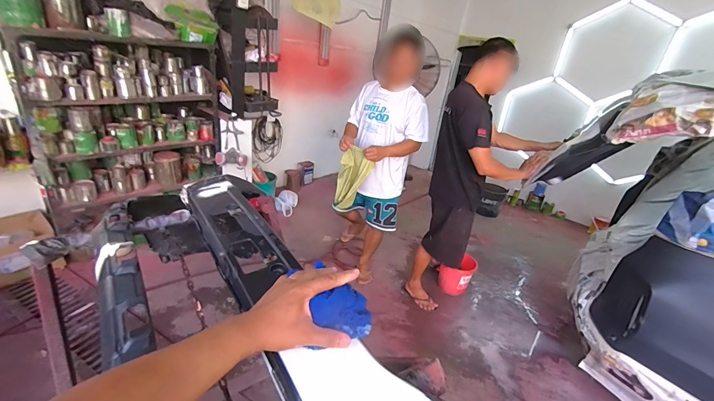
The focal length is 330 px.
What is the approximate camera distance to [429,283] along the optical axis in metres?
2.389

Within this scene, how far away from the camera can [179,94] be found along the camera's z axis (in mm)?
2315

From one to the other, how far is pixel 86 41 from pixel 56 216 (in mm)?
1149

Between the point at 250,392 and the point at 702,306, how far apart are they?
1.747m

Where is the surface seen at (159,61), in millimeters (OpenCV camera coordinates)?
(-1419, -998, 2359)

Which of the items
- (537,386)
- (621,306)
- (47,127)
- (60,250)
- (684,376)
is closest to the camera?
(60,250)

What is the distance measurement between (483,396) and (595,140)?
4.279ft

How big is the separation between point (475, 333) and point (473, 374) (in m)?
0.286

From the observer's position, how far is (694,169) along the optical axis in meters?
1.944

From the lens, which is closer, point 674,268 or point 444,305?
point 674,268

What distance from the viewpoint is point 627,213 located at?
7.382ft

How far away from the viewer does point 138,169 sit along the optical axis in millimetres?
2327

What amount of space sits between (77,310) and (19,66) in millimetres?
1464

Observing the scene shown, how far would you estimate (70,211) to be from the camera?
217.4 centimetres

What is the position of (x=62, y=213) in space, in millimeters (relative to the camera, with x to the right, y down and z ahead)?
(-1896, 82, 2111)

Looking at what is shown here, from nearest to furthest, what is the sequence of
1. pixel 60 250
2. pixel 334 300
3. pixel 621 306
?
pixel 334 300
pixel 60 250
pixel 621 306

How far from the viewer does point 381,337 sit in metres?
1.918

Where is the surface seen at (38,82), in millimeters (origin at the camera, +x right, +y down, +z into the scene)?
(-1739, -643, 1795)

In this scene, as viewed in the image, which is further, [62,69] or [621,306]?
[62,69]

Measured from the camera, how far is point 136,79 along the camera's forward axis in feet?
6.853

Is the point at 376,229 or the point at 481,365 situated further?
the point at 376,229

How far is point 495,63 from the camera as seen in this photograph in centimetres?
159.6

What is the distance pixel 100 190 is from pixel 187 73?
0.989 m
